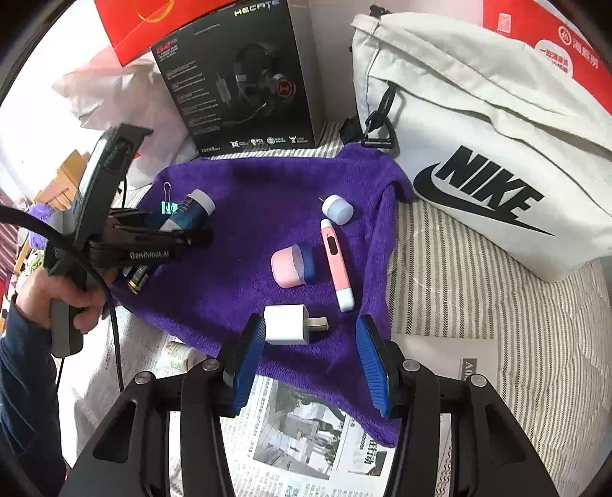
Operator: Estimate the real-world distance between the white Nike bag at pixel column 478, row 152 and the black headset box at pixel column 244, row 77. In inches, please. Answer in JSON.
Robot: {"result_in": 10.9}
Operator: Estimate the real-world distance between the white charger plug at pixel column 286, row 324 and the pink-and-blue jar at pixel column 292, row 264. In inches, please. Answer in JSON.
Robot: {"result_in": 2.0}
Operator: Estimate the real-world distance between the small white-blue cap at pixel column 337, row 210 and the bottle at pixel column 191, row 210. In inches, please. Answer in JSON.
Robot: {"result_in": 6.3}
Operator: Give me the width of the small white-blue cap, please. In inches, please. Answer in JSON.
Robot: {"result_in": 1.2}
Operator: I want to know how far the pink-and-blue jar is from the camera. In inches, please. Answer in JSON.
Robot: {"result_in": 7.4}
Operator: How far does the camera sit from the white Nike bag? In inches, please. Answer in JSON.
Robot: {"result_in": 5.3}
